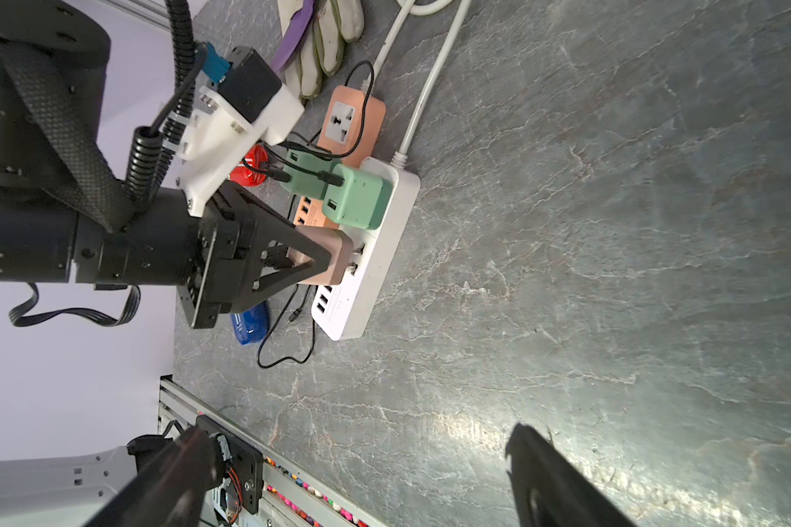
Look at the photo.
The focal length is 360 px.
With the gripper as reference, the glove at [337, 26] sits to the left.
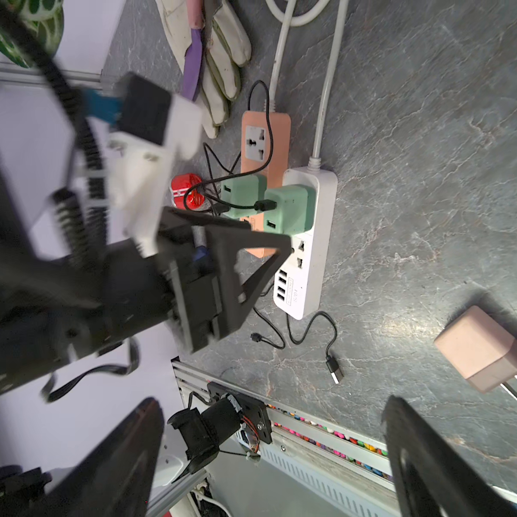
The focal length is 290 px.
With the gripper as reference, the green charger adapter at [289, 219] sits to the right.
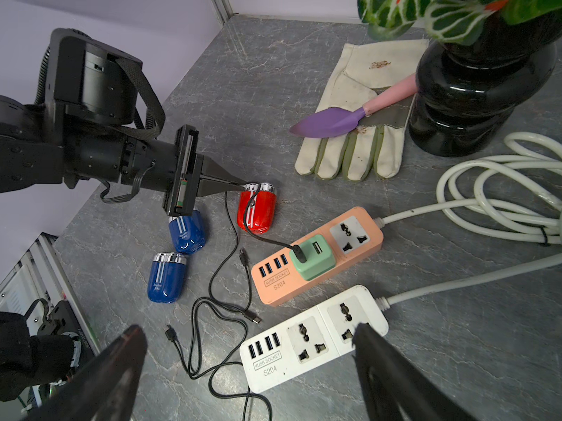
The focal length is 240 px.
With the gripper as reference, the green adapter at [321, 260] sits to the right.
